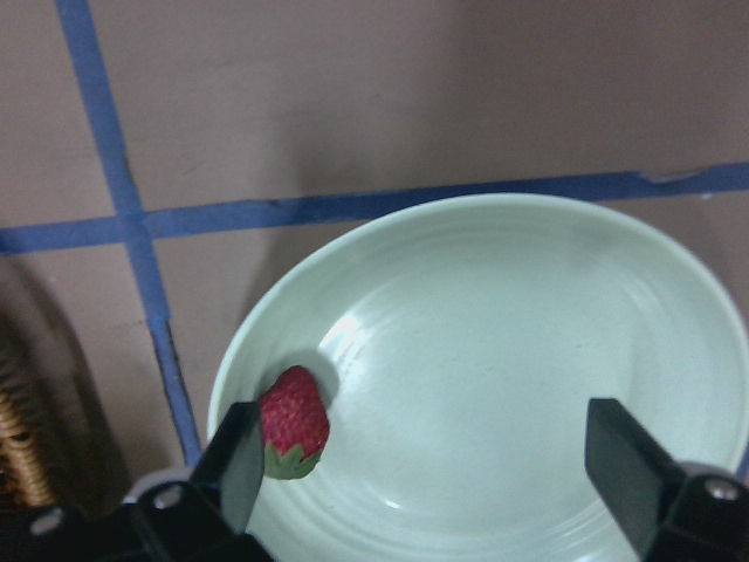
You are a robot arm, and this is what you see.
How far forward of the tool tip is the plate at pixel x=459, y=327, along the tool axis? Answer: 4.5 centimeters along the approach axis.
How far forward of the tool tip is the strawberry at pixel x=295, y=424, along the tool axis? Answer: 2.7 centimeters along the approach axis.
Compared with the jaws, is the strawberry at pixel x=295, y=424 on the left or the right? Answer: Left, that's it.
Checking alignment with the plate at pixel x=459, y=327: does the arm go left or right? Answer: For the plate at pixel x=459, y=327, it's right.
